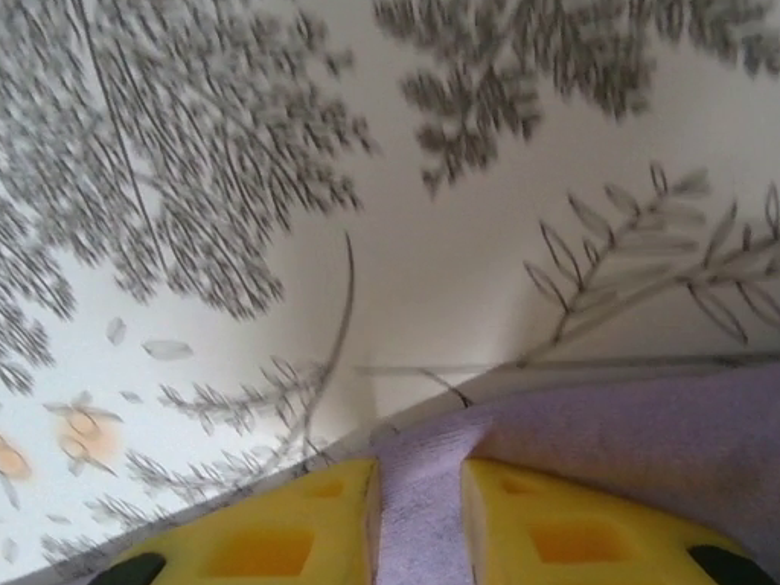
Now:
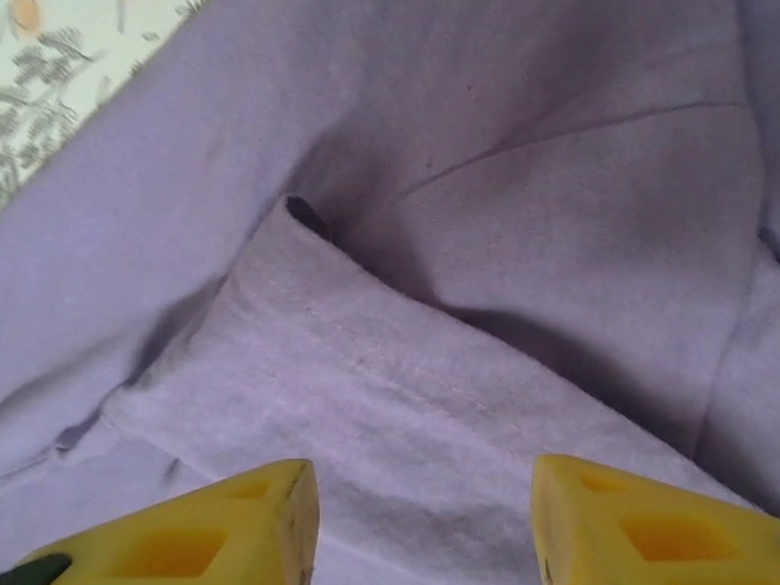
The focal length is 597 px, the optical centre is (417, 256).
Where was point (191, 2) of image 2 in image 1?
[104, 501]
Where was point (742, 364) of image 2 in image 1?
out of view
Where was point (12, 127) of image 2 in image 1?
out of view
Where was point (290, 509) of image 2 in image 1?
on the gripper
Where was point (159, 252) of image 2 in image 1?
out of view
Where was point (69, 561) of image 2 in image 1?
on the gripper
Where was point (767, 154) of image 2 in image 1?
out of view
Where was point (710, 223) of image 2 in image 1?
out of view
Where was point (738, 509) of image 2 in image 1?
on the gripper
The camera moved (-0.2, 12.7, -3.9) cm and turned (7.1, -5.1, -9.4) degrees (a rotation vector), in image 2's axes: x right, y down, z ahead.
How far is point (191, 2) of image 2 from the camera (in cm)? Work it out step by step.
Match in image 1: (104, 501)
Lens distortion: small
Without the rotation = (104, 501) rotated by (-7.1, 5.1, 9.4) degrees = (113, 526)
Parallax in y = 526 - 2 = 524 px
Pixels from centre = 526 - 256 = 270 px
Depth = (focal length * move down - pixels from centre * move ahead) / parallax = (597 * 12.7 - 270 * (-3.9)) / 524 = (7581.9 - (-1053)) / 524 = 8634.9 / 524 = 16.5 cm
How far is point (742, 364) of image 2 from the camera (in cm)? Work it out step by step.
Match in image 1: out of view, so can't triangulate
Depth ~ 13.3 cm
